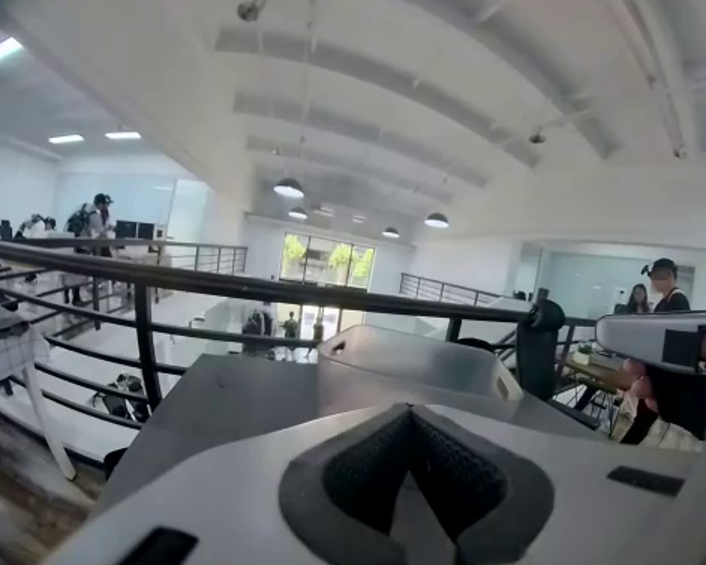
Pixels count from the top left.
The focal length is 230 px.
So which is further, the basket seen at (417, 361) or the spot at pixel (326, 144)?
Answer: The spot at pixel (326, 144).
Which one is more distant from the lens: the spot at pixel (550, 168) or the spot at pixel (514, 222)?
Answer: I think the spot at pixel (514, 222).
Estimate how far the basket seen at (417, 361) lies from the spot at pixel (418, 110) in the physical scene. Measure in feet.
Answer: Straight line: 13.1 ft.
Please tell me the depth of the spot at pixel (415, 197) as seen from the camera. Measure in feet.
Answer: 20.6 ft, roughly.
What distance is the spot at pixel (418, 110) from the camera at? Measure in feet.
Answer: 10.0 ft.
